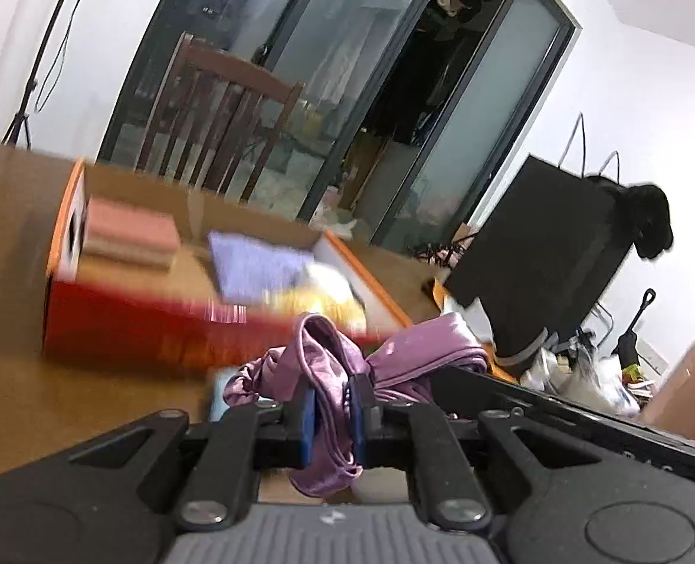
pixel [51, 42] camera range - 127.9 cm.
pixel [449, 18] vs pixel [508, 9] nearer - Pixel [508, 9].
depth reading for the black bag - 70.1 cm.
